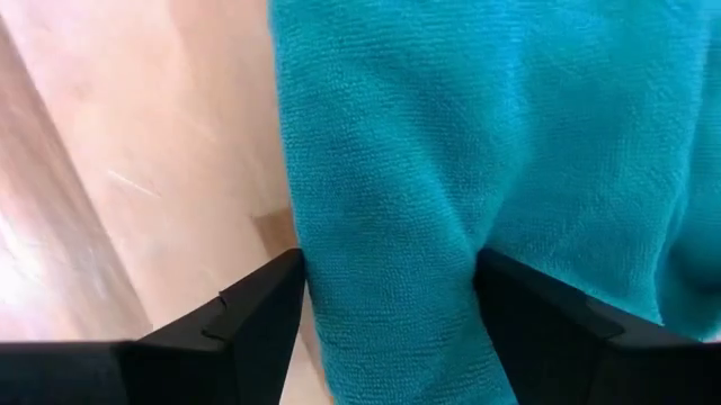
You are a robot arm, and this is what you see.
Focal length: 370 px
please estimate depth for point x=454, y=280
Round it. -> 10 cm.
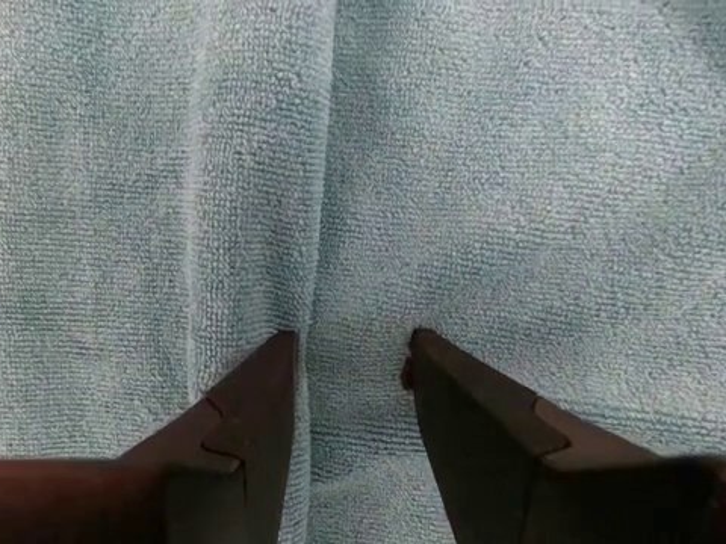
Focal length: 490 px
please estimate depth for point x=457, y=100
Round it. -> 10 cm.
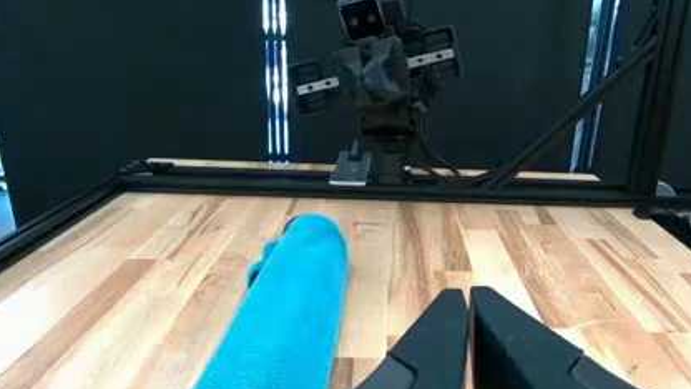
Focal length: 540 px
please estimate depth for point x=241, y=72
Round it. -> 125 cm.
